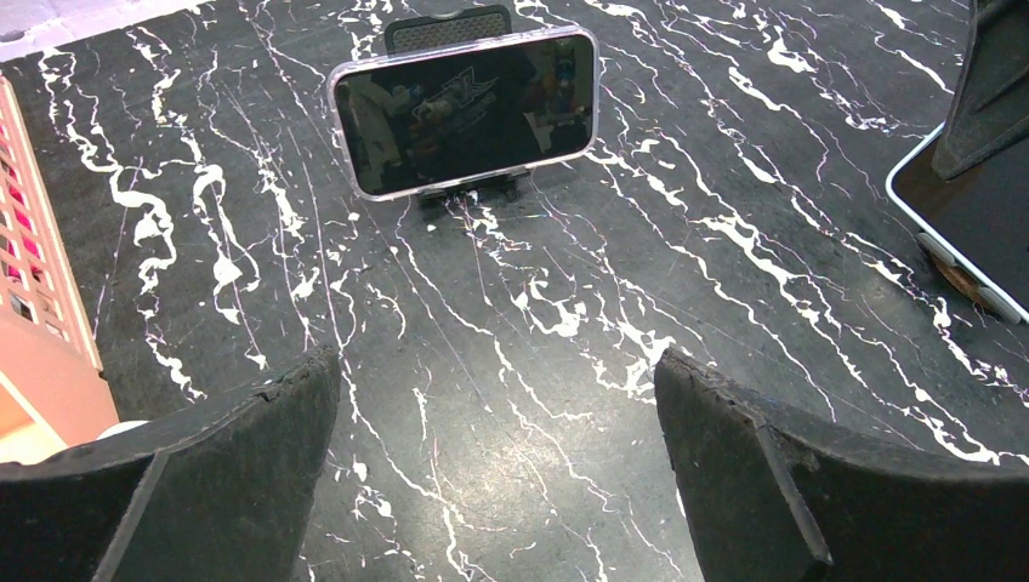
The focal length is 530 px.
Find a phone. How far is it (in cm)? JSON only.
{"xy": [459, 114], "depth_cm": 29.0}
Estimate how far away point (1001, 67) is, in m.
0.273
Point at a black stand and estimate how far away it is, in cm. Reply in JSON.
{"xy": [422, 33], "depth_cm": 27.1}
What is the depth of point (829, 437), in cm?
8.4
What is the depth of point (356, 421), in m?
0.267
